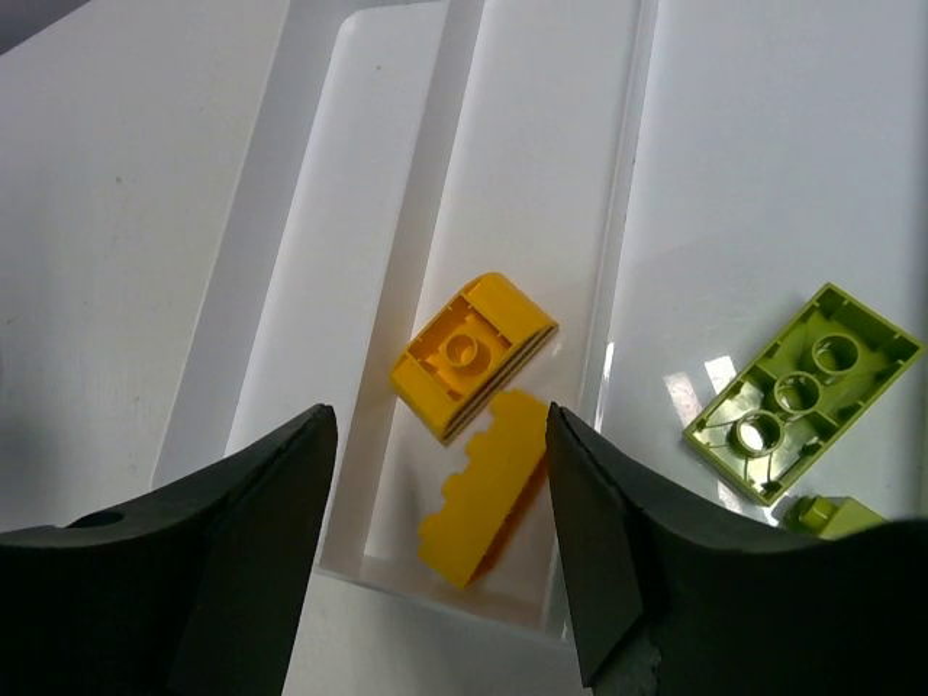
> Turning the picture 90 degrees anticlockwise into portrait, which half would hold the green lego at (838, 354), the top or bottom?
top
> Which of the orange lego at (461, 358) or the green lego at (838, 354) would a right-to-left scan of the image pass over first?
the green lego
